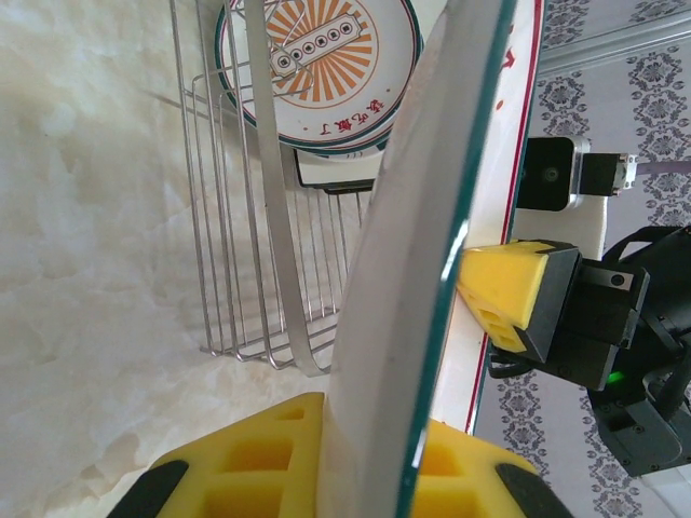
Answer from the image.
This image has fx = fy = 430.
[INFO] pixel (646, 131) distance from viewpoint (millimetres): 684
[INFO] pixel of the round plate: (324, 54)
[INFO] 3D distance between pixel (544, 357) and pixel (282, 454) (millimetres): 172
